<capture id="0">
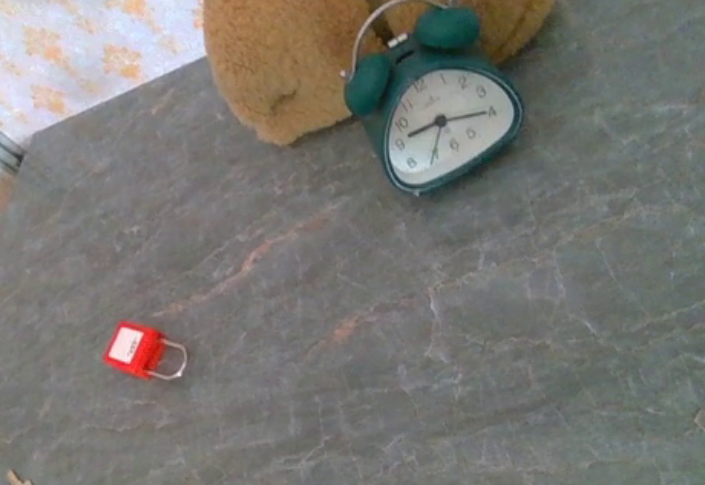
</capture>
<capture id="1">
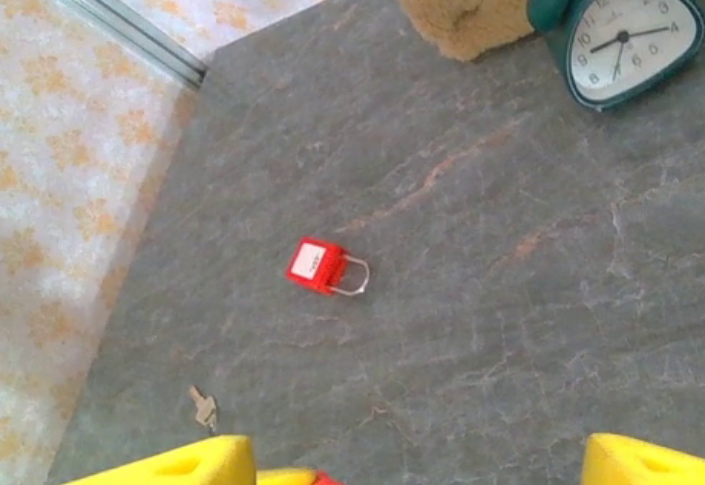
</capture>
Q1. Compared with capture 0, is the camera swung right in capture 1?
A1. No.

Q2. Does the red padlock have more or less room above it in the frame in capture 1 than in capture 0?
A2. Less.

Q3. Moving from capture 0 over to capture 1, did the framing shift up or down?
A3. Down.

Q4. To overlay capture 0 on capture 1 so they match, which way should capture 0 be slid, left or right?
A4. Right.

